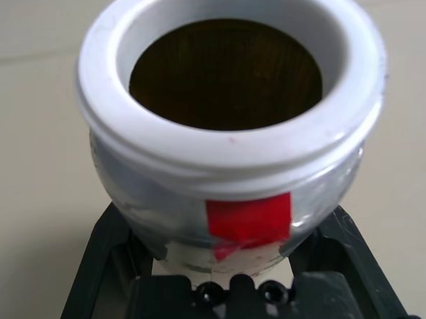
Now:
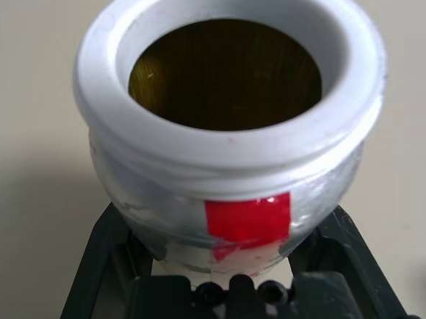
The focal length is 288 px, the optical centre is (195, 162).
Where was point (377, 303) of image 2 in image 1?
on the gripper
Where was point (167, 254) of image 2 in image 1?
on the gripper
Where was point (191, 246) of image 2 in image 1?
on the gripper
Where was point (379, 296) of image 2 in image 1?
on the gripper
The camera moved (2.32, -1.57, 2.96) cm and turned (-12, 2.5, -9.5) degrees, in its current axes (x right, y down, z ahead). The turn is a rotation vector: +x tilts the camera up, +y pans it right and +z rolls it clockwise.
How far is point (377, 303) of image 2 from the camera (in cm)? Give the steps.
Match in image 1: it moves with the camera, so can't triangulate
Estimated depth ≈ 6.3 cm
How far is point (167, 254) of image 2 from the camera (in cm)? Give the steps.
Match in image 1: it moves with the camera, so can't triangulate
Estimated depth ≈ 7.5 cm
